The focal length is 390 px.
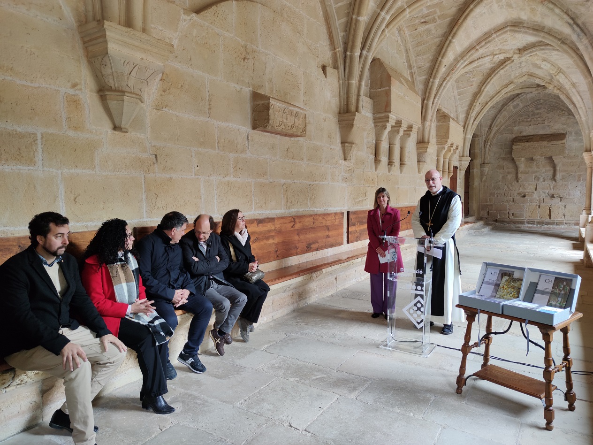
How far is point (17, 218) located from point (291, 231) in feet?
9.34

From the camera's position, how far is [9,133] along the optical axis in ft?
7.36

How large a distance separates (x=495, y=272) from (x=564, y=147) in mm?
12865

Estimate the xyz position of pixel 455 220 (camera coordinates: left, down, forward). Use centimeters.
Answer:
(-145, -2, 358)

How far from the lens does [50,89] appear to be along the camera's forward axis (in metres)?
2.42

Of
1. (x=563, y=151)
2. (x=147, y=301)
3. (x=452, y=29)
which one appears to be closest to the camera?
(x=147, y=301)

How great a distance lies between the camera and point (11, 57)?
224cm

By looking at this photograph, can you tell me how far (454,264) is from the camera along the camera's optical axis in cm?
366

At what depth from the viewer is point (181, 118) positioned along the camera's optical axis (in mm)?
3279

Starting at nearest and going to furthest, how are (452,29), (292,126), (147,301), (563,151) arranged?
1. (147,301)
2. (292,126)
3. (452,29)
4. (563,151)

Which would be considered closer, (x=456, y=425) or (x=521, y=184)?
(x=456, y=425)

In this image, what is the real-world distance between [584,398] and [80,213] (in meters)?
3.37

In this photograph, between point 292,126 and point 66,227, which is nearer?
point 66,227

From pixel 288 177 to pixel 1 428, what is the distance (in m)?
3.35

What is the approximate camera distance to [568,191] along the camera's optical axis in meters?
12.9

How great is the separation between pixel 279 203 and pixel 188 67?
1754mm

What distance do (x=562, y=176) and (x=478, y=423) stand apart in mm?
13609

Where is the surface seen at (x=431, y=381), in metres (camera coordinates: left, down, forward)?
(-0.90, 1.06, 2.61)

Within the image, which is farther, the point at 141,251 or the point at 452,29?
the point at 452,29

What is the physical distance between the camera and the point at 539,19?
22.2 ft

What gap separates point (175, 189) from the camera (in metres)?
3.25

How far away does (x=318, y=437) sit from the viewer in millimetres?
2010

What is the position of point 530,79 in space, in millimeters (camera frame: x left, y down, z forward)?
(-6210, -3798, 10383)
